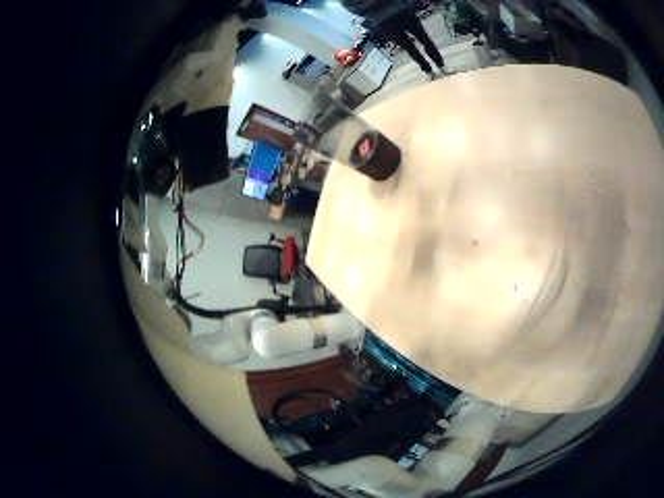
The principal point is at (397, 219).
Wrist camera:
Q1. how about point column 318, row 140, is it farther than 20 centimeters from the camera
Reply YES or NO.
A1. YES

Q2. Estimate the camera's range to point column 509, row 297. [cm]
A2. 19.0 centimeters

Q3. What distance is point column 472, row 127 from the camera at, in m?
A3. 0.285 meters

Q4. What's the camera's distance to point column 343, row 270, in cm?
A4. 45.5 centimeters

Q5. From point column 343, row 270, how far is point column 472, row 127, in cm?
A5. 51.5 centimeters

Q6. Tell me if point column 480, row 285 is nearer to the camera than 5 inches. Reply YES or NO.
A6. NO

